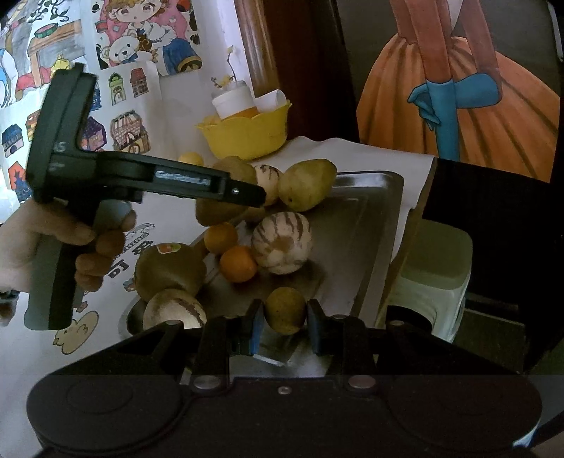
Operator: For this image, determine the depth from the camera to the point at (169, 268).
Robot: Approx. 196 millimeters
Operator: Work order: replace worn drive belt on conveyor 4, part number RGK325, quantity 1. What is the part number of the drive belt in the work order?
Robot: The part number of the drive belt is RGK325.
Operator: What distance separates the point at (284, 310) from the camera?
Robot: Approx. 139 millimeters
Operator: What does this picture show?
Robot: A black gripper is holding a small round fruit above a dark tray of assorted fruit, while a hand on the left holds another black tool near the tray.
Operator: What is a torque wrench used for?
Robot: Tightening bolts to a set torque
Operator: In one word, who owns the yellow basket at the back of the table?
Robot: Unknown
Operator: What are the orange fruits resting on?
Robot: A dark metal tray
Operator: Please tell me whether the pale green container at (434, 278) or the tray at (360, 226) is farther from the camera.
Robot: The pale green container
